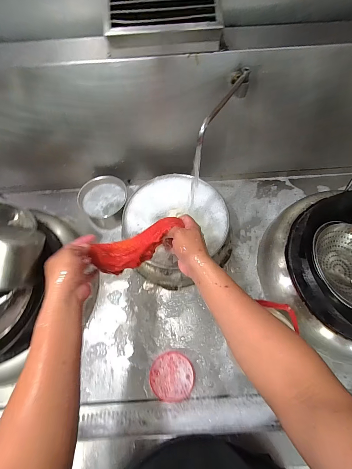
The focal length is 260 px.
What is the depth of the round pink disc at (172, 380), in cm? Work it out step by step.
Edges: (172, 350), (172, 402)
True size ≈ 15.0 cm
Apparent size = 402 − 350 = 52 px
Distance = focal length × true size / apparent size = 260 × 15.0 / 52 = 75.0 cm
